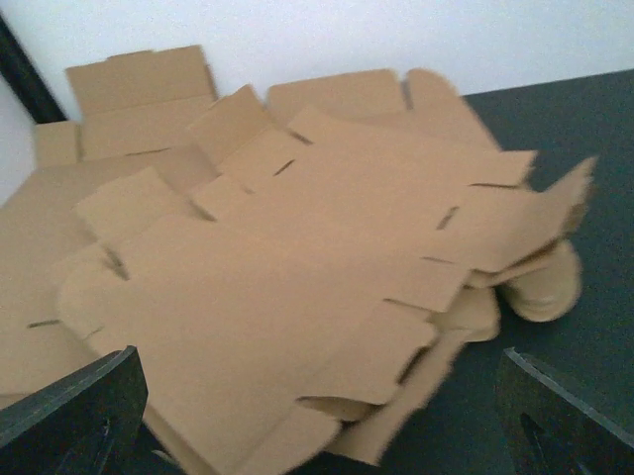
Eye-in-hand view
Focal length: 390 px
Query: camera to the surface at <142, 26> distance pls
In centimetres, please. Leave out the unit.
Result: 46.0
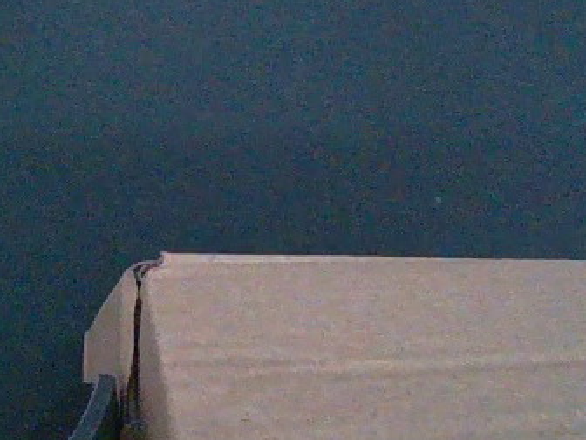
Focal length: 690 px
Query: camera to the surface at <583, 276> distance pls
In centimetres, please. Leave out the unit.
Result: 11.7
